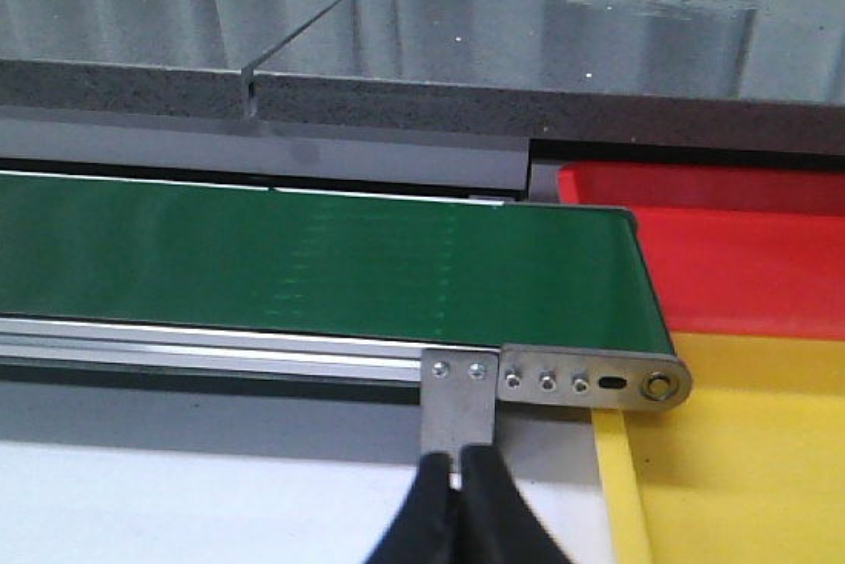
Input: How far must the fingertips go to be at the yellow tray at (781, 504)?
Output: 10.6 inches
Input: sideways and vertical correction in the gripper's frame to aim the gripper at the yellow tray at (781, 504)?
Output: Right by 5.6 inches / down by 5.2 inches
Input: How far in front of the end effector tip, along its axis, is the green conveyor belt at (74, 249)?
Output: 10.6 inches
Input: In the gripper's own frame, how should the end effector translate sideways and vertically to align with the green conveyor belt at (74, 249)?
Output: Left by 7.7 inches / down by 1.5 inches
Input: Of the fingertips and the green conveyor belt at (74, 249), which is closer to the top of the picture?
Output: The green conveyor belt at (74, 249)
